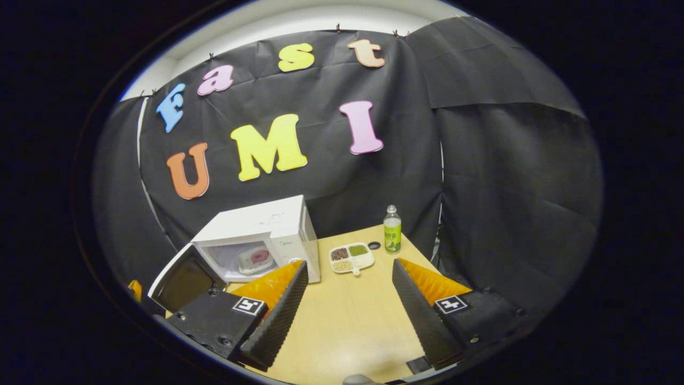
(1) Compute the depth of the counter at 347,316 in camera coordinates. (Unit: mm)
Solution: 371 millimeters.
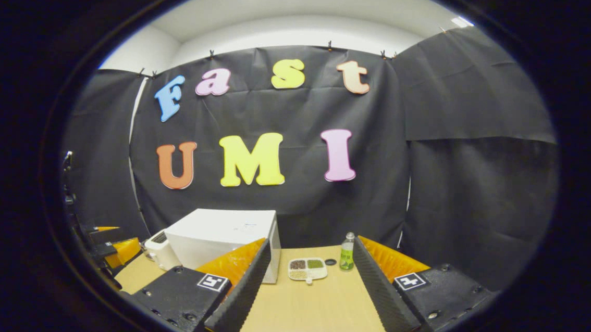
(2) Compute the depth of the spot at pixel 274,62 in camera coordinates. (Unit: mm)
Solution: 819 millimeters.
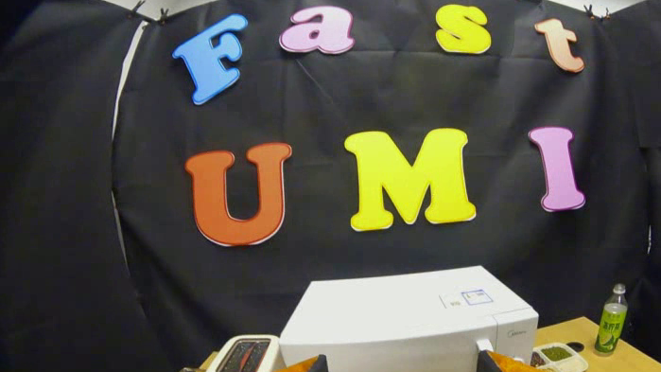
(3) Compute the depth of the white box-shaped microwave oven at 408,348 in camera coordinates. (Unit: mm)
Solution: 365 millimeters.
